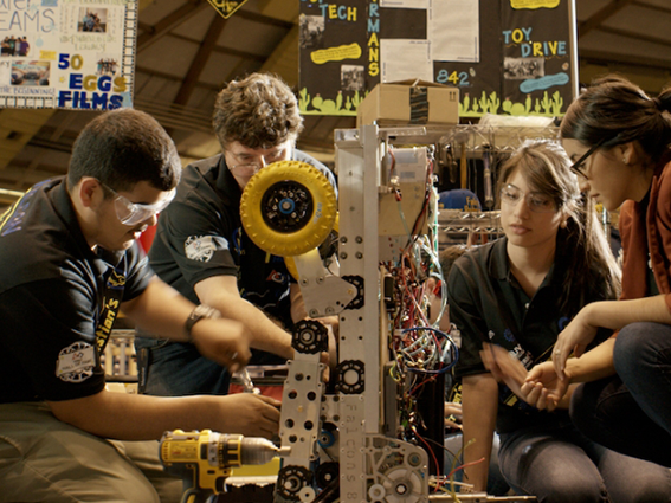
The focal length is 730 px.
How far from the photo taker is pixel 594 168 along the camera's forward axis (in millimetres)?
1795

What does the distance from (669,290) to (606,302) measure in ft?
0.48

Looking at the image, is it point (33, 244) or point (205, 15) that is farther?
point (205, 15)

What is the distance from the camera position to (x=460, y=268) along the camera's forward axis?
7.83 ft

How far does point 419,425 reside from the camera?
2.00 meters

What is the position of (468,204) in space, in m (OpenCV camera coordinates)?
(0.70, -0.25, 3.81)

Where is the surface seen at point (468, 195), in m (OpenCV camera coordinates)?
(0.71, -0.30, 3.84)

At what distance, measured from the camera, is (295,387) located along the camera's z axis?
1583mm

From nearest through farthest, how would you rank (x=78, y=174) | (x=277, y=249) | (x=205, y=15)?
(x=277, y=249) → (x=78, y=174) → (x=205, y=15)

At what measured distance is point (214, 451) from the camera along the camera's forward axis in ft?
5.20

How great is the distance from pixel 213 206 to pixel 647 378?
4.87ft

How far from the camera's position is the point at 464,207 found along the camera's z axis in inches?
150

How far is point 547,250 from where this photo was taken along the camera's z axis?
227 centimetres

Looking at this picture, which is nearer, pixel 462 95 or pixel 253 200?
pixel 253 200

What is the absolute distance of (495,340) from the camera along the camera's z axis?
225 centimetres

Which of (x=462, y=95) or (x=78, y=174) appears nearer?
(x=78, y=174)

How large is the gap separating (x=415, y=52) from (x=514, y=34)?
2.05ft

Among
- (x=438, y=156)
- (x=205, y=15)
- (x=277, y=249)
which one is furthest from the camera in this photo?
(x=205, y=15)

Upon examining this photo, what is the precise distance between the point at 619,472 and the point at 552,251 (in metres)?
0.69

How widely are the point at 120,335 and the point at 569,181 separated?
2.51m

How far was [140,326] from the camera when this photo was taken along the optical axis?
2325mm

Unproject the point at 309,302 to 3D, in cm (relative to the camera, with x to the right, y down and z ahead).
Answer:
(-6, 11, 156)

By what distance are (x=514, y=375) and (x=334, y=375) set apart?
748 millimetres
